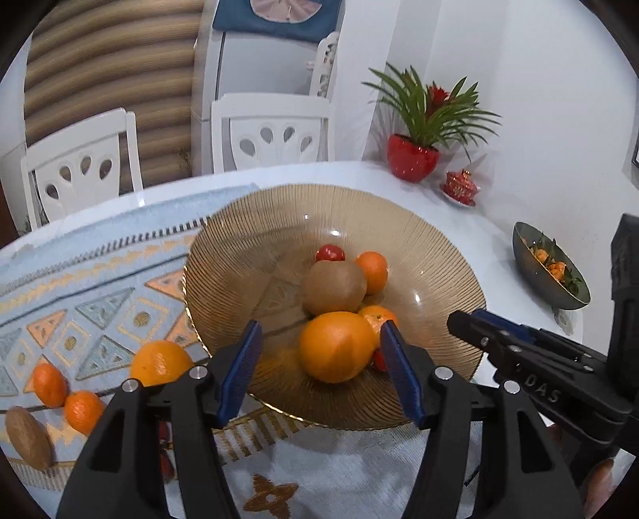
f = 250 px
Based on this photo, what's the distance between the surface at (347, 454) and the surface at (391, 189)? Reply in plain English.
Answer:
Estimated: 56.1 cm.
Based on this photo, what's the distance between the surface at (278, 368) and the surface at (236, 86)? Reply in plain English.
Answer:
Estimated: 106.4 cm.
Based on this photo, what's the distance between the surface at (297, 402) and the surface at (383, 78)? Reply in plain English.
Answer:
Estimated: 68.2 cm.
Tell me by how much the surface at (383, 78) is farther from the camera than the surface at (347, 454). Reply in plain English.
Answer:
Depth difference is 33.5 cm.
What is the distance between the camera and the surface at (278, 368)? Reply in plain English.
Answer:
18.9 cm or so.
Depth check: is the surface at (391, 189) in front of the surface at (236, 86) from the camera's point of view? Return a boolean.
Answer:
True
camera to the surface at (396, 106) distance pls
Reply in plain English.
Answer:
53.3 cm.
